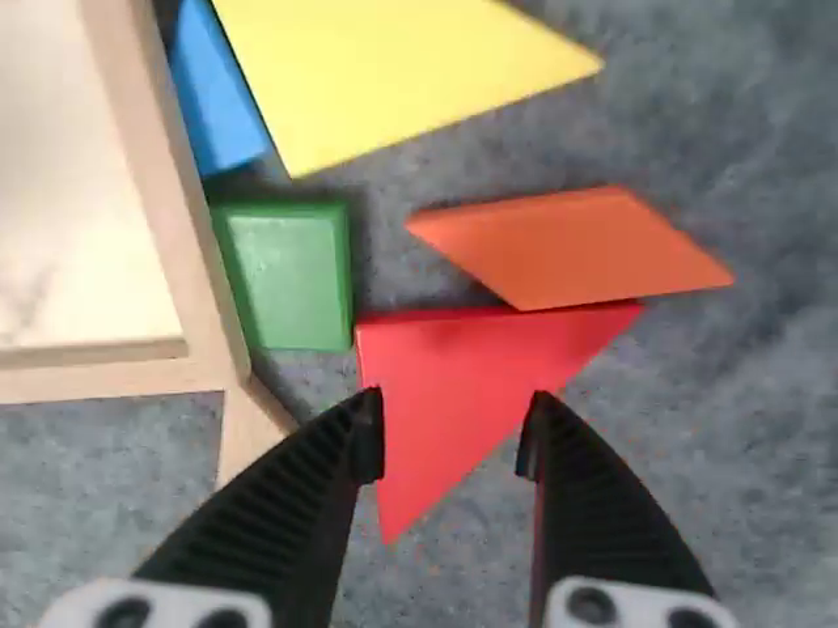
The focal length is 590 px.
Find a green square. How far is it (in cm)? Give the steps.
Position in the image: (283, 247)
Endpoints: (282, 202), (282, 348)
Size in pixels = 348 - 202 = 146 px
True size: about 3.6 cm
Depth = focal length * true size / size in pixels = 590 * 3.6 / 146 = 14.5 cm
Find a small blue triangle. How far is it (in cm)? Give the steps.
Position in the image: (225, 127)
Endpoints: (178, 94), (240, 73)
Size in pixels = sqrt((240 - 178)^2 + (94 - 73)^2) = 65 px
True size: about 1.4 cm
Depth = focal length * true size / size in pixels = 590 * 1.4 / 65 = 12.7 cm
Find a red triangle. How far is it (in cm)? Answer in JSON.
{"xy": [458, 373], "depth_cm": 14.8}
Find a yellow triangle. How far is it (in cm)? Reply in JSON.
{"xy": [350, 77], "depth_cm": 12.1}
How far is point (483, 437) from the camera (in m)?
0.156
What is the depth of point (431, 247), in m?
0.145
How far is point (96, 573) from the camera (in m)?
0.193
